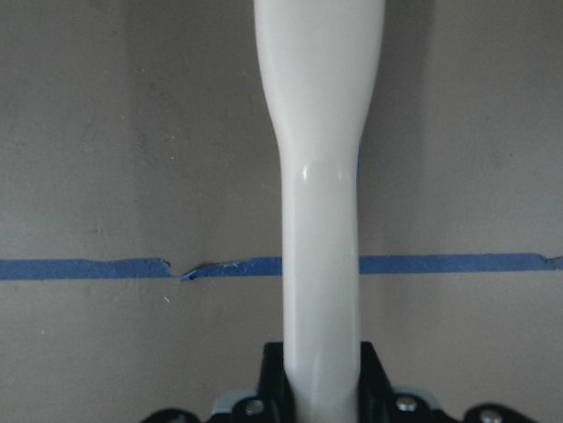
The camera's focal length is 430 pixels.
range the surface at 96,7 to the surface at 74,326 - 145 millimetres
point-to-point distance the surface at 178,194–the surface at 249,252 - 43 millimetres
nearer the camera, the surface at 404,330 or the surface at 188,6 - The surface at 188,6
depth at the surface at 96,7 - 174 millimetres
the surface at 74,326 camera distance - 212 millimetres
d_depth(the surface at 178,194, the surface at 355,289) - 63 millimetres
